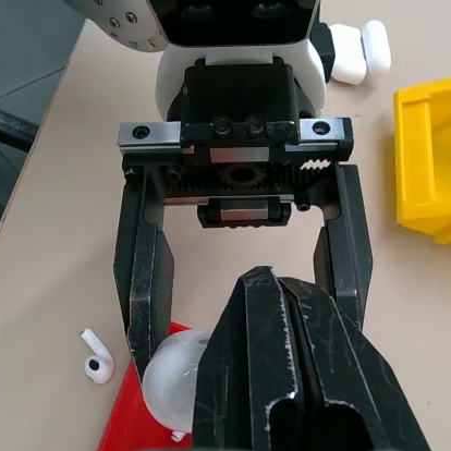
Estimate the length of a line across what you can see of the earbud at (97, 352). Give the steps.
Real size ~ 2.7 cm
Edges: (95, 334), (101, 383)
Size in the image = sqrt((101 - 95)**2 + (383 - 334)**2) = 49 px
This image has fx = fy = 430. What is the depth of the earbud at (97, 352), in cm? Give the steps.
Distance from the camera = focal length * real size / size in the image = 430 * 2.7 / 49 = 23.7 cm
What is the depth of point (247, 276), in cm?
8.4
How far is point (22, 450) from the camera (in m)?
0.213
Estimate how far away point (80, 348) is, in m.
0.236
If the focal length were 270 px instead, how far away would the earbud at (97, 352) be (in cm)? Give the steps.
Distance from the camera = focal length * real size / size in the image = 270 * 2.7 / 49 = 14.9 cm
